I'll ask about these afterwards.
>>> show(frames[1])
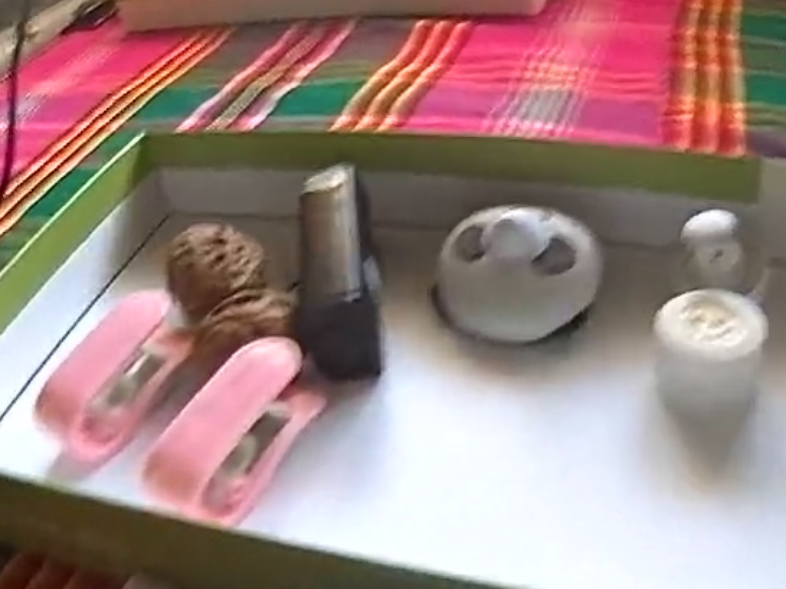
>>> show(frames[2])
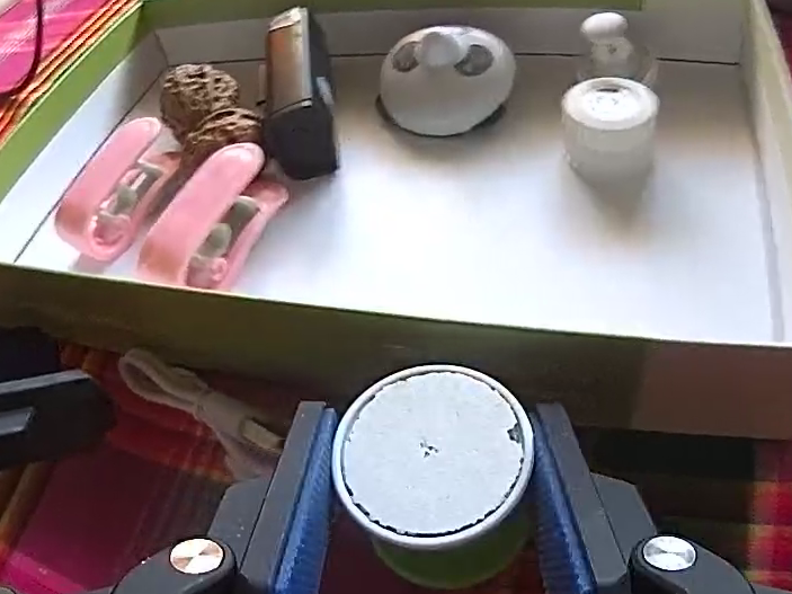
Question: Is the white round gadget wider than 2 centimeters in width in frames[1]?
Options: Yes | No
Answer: Yes

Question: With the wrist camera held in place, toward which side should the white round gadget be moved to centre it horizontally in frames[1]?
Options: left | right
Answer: left

